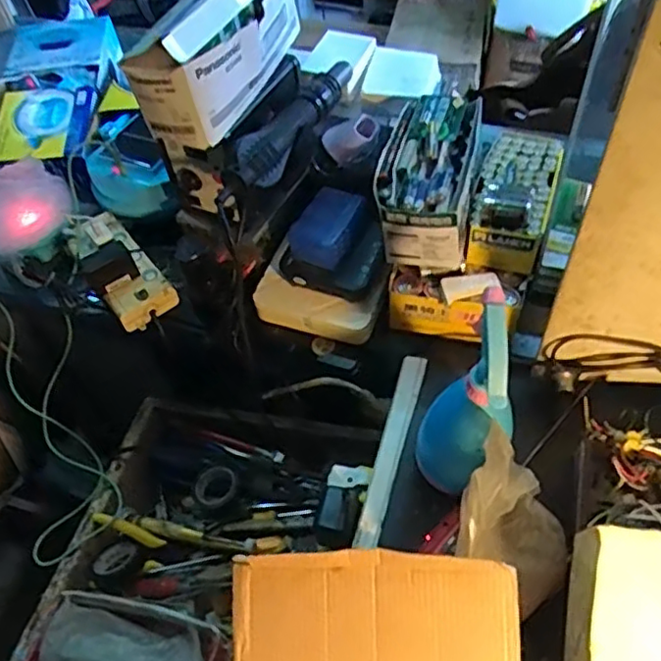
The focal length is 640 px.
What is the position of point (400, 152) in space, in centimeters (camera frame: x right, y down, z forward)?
(7.5, -19.1, 68.4)

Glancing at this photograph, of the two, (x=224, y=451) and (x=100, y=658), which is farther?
(x=224, y=451)

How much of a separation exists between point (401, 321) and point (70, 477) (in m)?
0.727

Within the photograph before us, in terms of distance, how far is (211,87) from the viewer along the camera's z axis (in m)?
0.586

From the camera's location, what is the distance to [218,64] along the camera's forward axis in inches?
23.03

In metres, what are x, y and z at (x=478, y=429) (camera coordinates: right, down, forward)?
(0.120, 0.080, 0.520)

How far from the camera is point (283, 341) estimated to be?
0.757 meters

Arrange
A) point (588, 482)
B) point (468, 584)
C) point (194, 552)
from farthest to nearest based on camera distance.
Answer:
point (194, 552), point (588, 482), point (468, 584)

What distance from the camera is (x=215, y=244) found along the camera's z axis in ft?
2.628

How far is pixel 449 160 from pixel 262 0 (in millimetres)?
246

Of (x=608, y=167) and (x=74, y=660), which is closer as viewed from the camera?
(x=608, y=167)

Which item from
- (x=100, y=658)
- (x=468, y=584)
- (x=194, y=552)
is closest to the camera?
(x=468, y=584)

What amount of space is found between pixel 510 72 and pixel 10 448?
1817 mm

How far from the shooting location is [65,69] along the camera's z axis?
3.196 ft

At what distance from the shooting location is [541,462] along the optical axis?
0.659 meters

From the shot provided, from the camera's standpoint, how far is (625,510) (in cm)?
51.6

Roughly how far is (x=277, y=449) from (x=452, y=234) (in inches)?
14.32

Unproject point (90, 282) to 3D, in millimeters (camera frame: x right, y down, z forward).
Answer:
(-277, -55, 735)

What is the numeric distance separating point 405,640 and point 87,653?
43.4cm

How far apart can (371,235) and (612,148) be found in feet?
1.114

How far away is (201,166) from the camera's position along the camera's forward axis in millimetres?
697

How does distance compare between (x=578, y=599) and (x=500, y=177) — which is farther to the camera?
(x=500, y=177)

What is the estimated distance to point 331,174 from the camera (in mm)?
720
